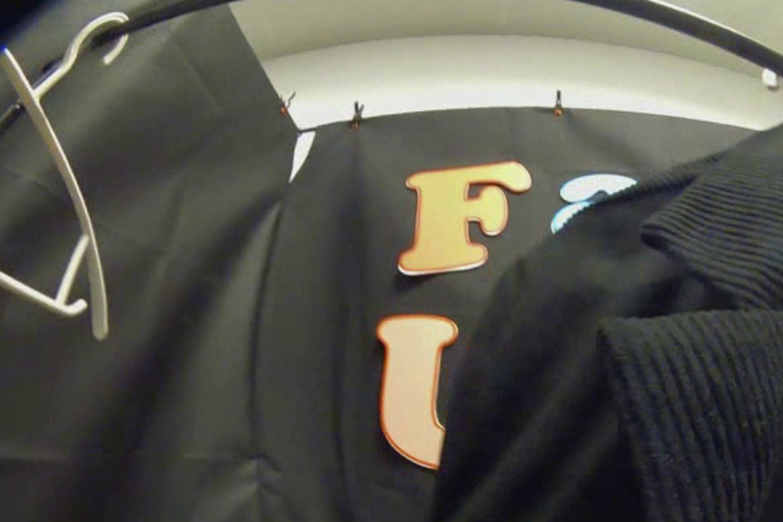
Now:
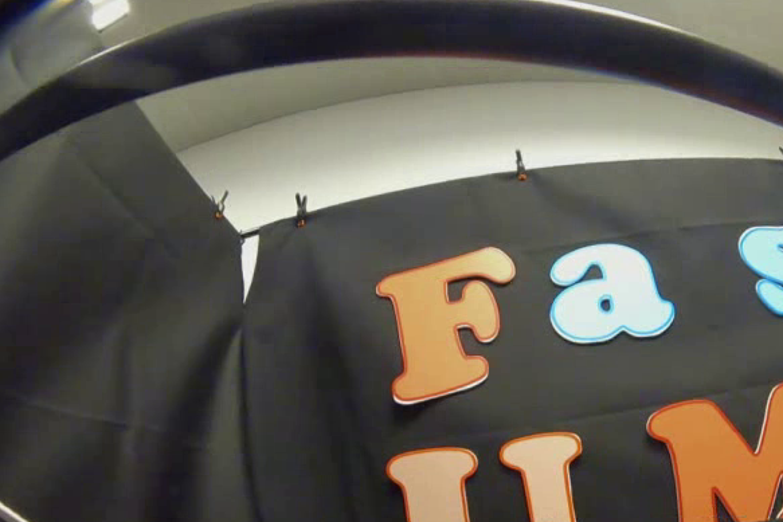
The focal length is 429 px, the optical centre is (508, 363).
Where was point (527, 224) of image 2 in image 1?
[551, 150]
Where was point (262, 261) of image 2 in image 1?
[313, 152]
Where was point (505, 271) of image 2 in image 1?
[522, 183]
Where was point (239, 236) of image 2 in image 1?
[297, 131]
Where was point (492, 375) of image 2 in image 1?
[488, 261]
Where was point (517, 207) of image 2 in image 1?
[547, 135]
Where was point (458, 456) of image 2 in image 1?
[442, 326]
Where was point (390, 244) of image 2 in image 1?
[427, 151]
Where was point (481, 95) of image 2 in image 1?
[550, 45]
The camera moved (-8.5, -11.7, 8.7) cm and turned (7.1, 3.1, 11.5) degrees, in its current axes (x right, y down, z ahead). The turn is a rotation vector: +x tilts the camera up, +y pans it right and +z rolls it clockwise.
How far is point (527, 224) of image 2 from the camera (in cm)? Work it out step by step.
In image 1: (551, 150)
Lens distortion: too large to triangulate
Depth ≈ 76.6 cm
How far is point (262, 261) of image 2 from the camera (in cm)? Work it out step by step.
In image 1: (313, 152)
Lens distortion: too large to triangulate
Depth ≈ 83.8 cm
